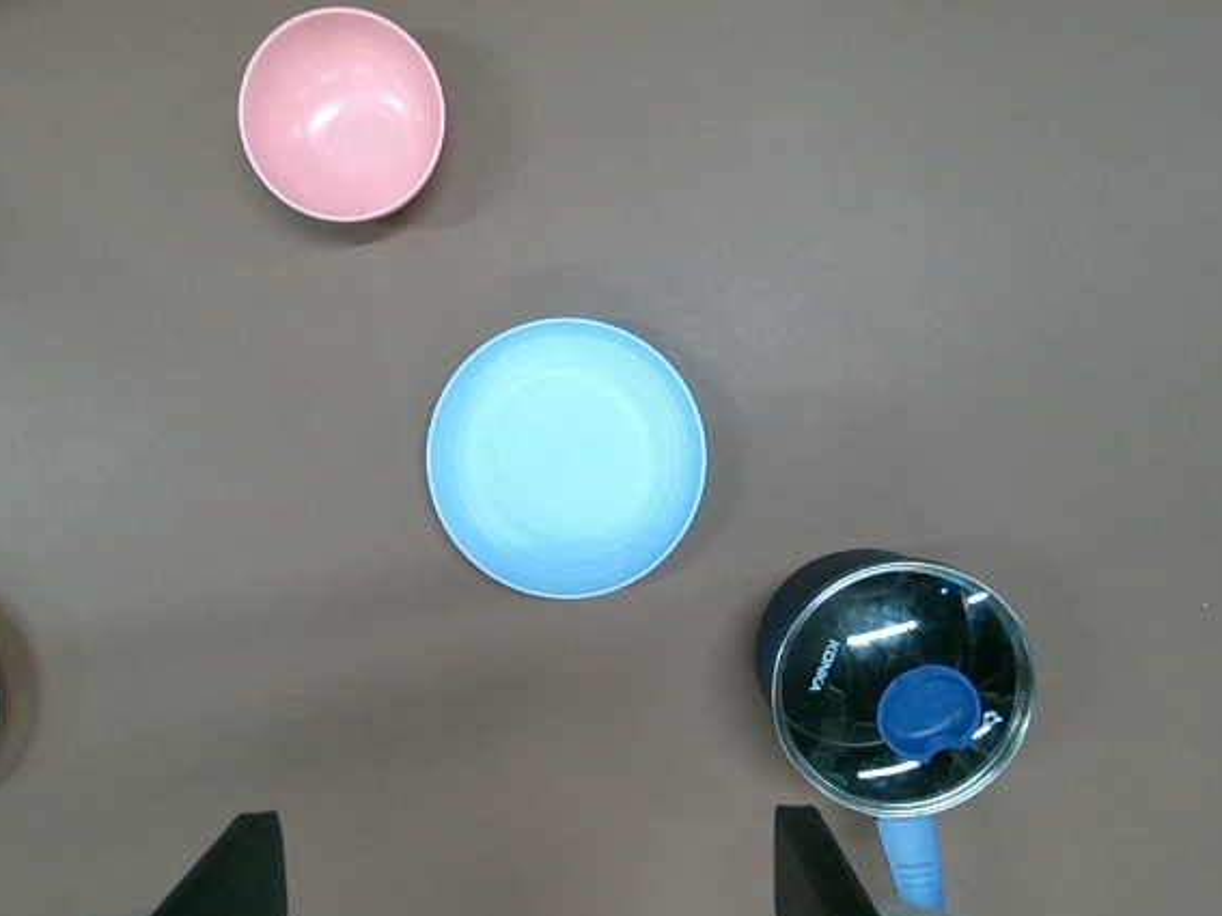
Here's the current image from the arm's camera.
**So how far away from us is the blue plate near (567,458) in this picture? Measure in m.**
0.611 m.

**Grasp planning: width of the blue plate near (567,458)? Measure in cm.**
19.8 cm.

